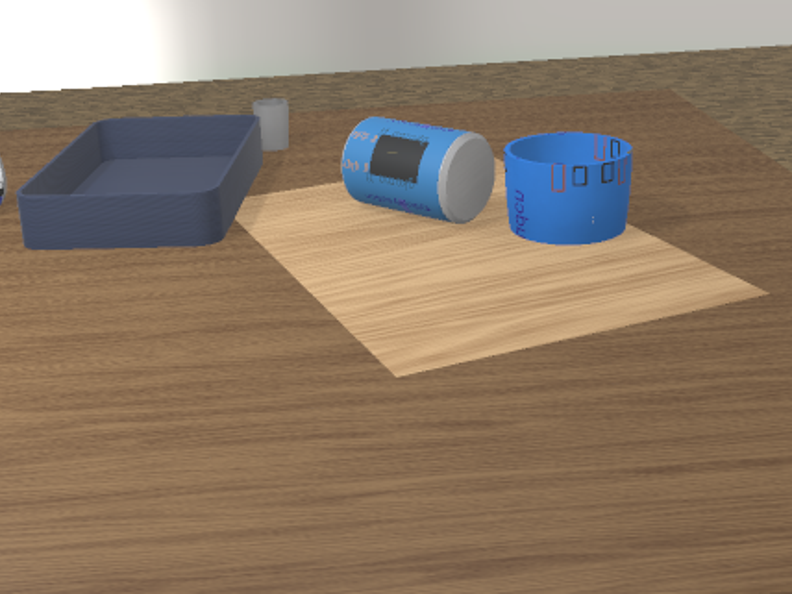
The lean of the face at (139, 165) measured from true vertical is 88 deg.
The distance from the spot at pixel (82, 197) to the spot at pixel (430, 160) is 274 mm.
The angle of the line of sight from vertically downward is 68 deg.
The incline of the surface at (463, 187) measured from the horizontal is 90 deg.
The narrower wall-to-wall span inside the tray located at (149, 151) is 157 mm.
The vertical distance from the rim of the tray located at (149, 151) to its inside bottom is 41 mm.
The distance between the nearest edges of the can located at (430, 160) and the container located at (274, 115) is 191 mm.
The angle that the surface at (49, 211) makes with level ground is 90 deg.
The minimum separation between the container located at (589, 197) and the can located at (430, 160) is 18 mm.
